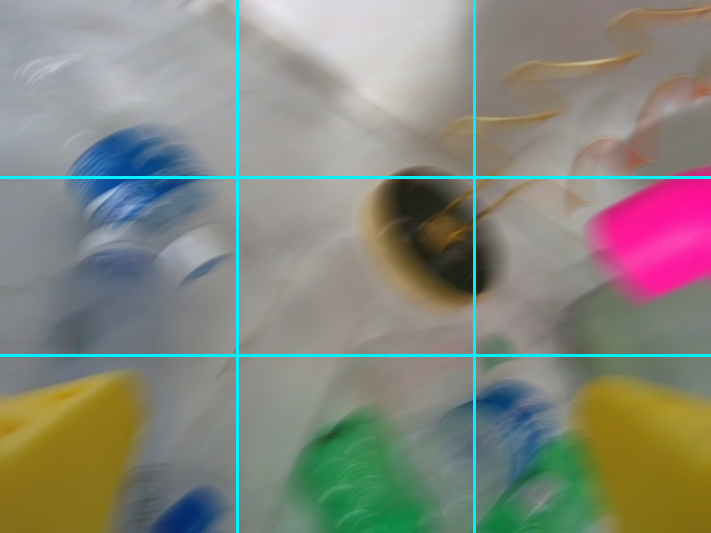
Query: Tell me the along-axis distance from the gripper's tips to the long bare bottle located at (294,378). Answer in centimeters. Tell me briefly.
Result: Something like 11.3 cm.
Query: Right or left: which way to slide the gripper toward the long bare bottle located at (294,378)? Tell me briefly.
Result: Left, I think.
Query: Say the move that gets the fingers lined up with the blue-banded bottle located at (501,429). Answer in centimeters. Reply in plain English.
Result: 9.9 cm right and 17.6 cm down in the end effector's frame.
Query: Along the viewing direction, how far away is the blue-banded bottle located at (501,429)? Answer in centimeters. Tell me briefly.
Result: Roughly 30.2 cm from the viewpoint.
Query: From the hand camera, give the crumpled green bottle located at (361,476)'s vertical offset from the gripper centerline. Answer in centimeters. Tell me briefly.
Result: Around 14.7 cm down, I think.
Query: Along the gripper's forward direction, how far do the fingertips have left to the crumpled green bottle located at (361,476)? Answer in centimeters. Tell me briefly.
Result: 8.2 cm from the fingertips.
